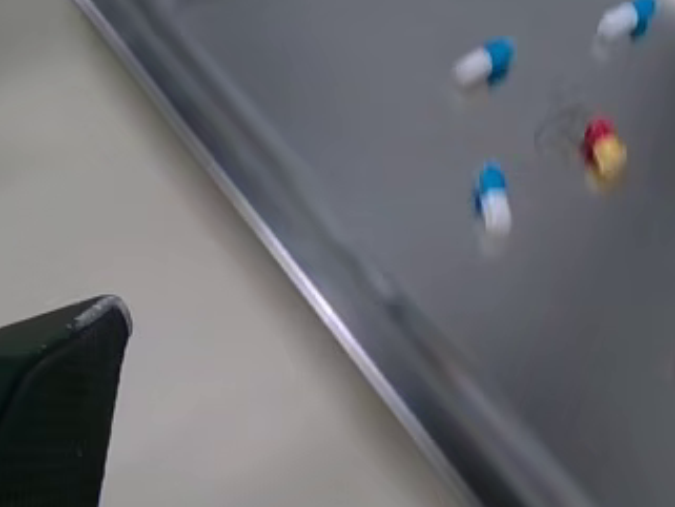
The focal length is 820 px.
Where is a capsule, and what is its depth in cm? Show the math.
Location: (486, 66)
Opposite edges: (455, 83), (514, 51)
Size in the image = sqrt((514 - 455)^2 + (83 - 51)^2) = 67 px
True size ≈ 2.0 cm
Depth = focal length * true size / size in the image = 820 * 2.0 / 67 = 24.5 cm
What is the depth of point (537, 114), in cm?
23.9
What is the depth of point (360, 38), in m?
0.255
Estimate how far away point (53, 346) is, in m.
0.079
